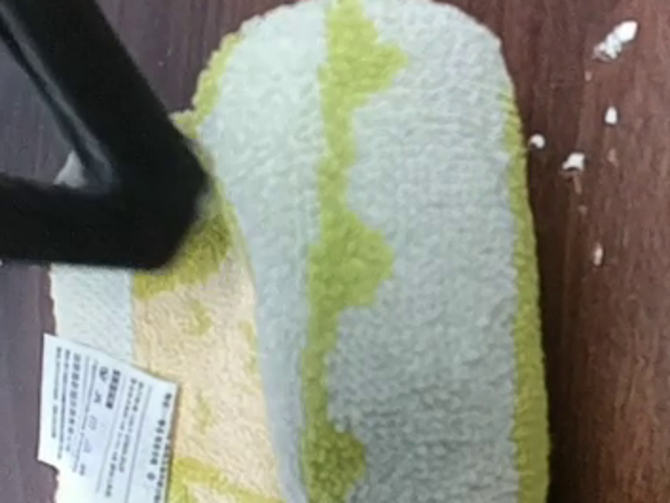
Q: Point column 640, row 481 or point column 240, row 327, farther from camera? Format: JSON
A: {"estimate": "point column 240, row 327"}
Q: From point column 640, row 481, how far is point column 329, row 245 (metres)? Format: JSON
A: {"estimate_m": 0.061}
Q: Is it more than 0.2 meters from the camera to point column 642, row 255? Format: JSON
A: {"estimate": false}
Q: is the camera less than 0.23 meters away from point column 558, row 424
Format: JSON
A: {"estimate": true}
